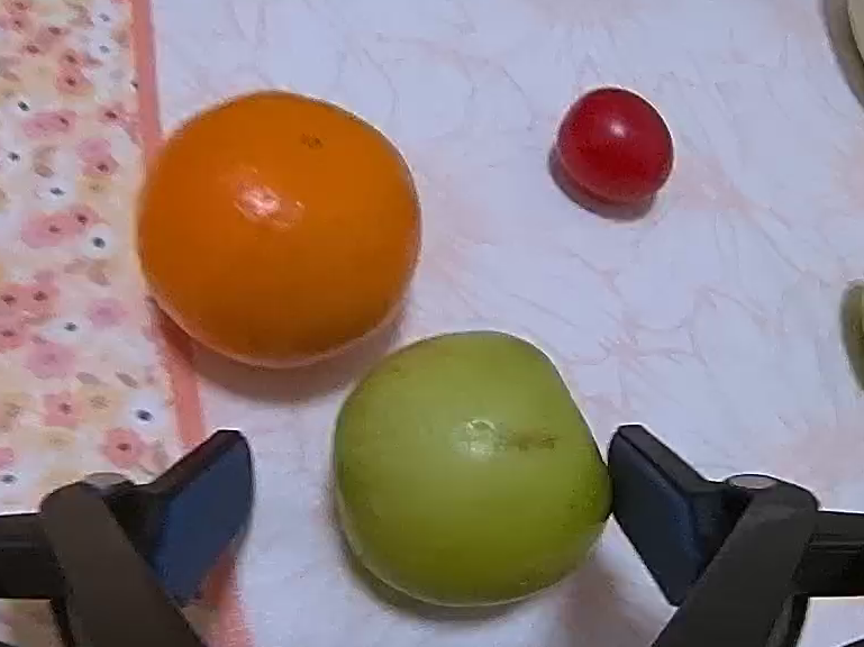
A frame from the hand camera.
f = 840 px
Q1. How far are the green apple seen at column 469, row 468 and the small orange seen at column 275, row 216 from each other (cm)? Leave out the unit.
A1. 5.8

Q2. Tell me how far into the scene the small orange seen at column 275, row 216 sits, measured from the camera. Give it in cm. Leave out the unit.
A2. 15.2

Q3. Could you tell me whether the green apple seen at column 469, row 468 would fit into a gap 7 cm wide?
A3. yes

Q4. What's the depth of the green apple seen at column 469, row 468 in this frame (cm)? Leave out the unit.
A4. 12.9

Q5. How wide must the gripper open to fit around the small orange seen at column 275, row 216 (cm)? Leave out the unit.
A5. 5.6

